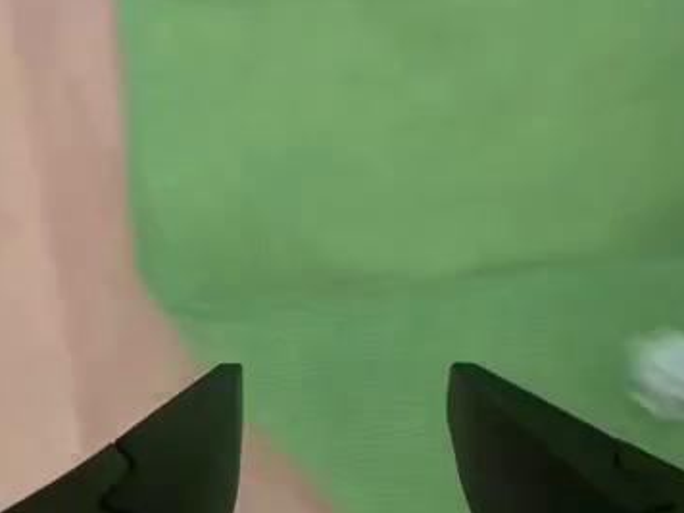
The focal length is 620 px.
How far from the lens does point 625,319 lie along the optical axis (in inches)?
6.92

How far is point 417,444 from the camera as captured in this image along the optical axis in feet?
0.587

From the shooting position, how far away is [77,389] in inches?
7.78

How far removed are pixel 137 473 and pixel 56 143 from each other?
0.184 meters

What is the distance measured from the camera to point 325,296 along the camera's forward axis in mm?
193

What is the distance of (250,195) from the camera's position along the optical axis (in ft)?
0.663

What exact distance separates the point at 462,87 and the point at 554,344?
0.271 ft

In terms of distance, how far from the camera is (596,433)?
0.080m

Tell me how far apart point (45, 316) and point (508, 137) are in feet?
0.528

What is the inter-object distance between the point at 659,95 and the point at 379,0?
90 millimetres

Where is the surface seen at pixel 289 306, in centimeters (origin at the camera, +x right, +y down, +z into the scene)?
(-1.7, 1.6, 19.3)

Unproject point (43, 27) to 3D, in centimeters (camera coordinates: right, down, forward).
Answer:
(-11.1, -8.5, 22.6)

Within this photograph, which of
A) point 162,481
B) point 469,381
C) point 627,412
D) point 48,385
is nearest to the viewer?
point 162,481

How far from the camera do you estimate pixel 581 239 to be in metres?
0.184

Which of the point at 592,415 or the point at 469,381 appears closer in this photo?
the point at 469,381

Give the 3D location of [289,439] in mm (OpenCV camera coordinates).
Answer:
(-16, 55, 185)

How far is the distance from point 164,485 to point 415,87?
163 millimetres

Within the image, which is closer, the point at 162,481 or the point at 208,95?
the point at 162,481

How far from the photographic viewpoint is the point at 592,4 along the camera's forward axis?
194mm

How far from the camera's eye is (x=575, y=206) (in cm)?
18.6

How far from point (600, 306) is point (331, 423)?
0.274 ft

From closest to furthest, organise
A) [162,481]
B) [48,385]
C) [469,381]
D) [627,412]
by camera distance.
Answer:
1. [162,481]
2. [469,381]
3. [627,412]
4. [48,385]
